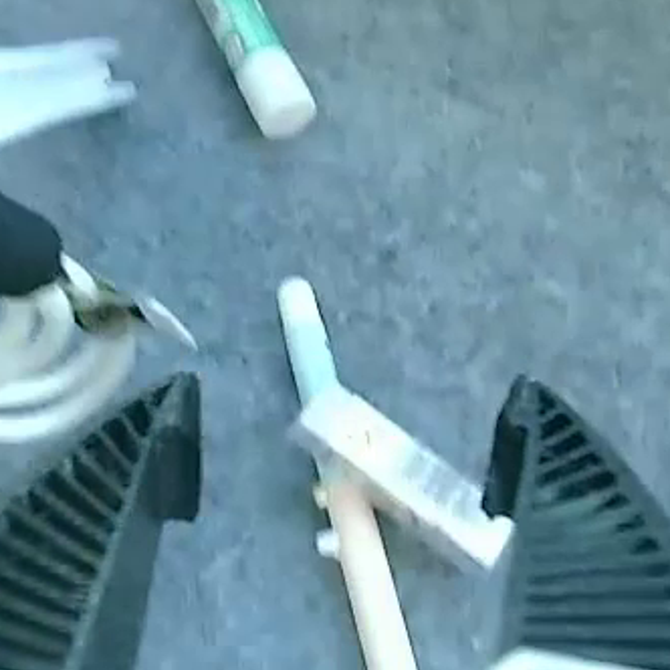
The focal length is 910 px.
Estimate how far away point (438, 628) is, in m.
0.232
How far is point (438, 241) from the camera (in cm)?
27.6
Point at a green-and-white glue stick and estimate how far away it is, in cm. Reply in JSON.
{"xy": [245, 57], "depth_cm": 29.8}
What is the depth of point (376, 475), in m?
0.226
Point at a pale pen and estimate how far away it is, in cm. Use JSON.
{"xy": [356, 517], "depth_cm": 23.8}
